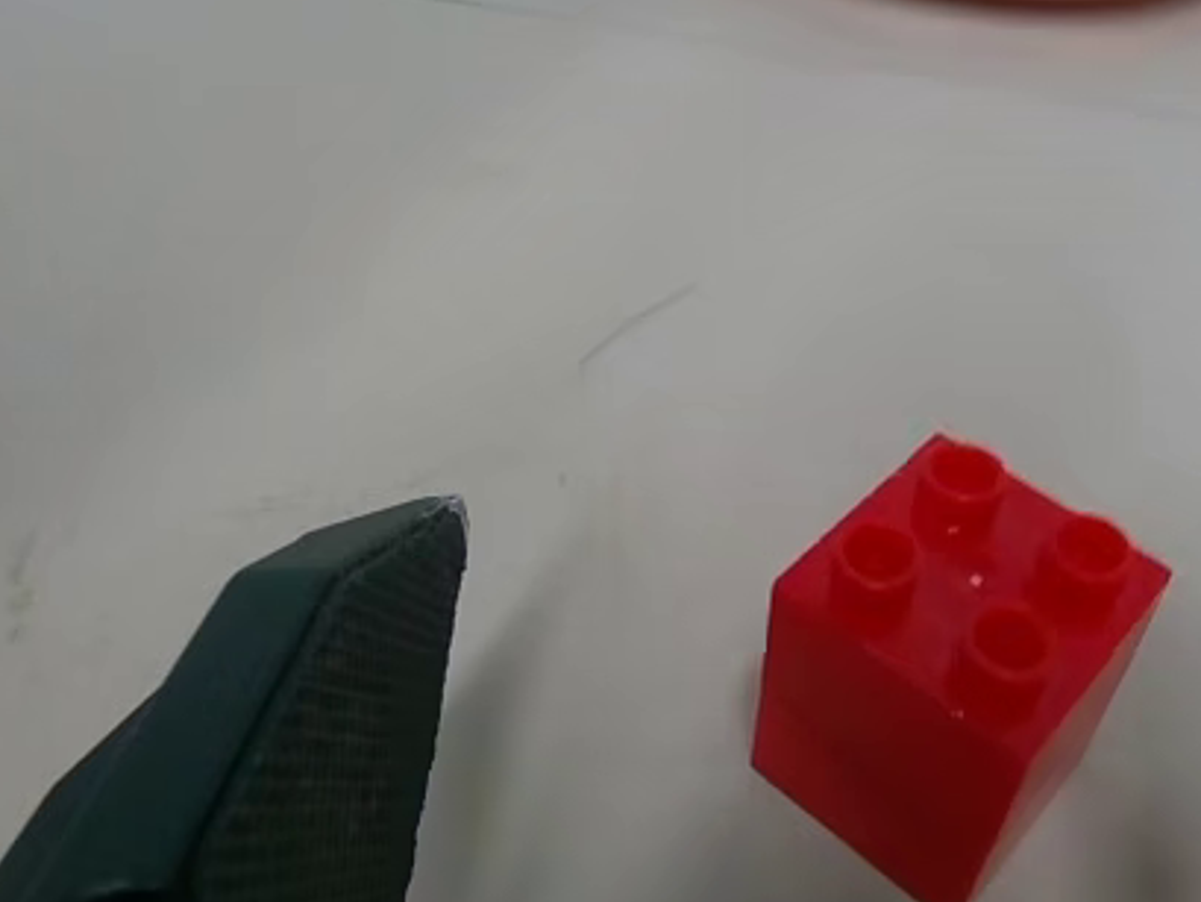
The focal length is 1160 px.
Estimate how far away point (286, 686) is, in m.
0.066
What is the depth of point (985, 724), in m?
0.102
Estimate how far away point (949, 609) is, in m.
0.111
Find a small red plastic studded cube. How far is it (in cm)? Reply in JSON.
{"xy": [958, 668], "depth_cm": 10.3}
